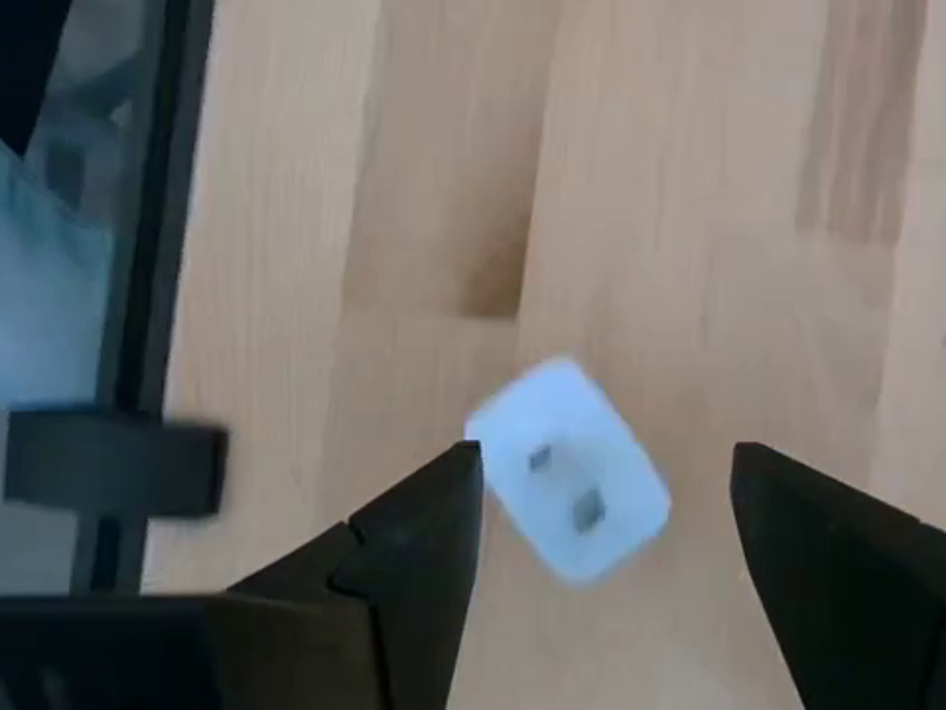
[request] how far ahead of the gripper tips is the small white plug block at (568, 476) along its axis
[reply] About 0.044 meters.
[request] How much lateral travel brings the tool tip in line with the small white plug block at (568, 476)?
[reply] 0.004 meters to the left.
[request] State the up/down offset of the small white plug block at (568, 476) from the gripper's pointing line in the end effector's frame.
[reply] 0.029 meters down.
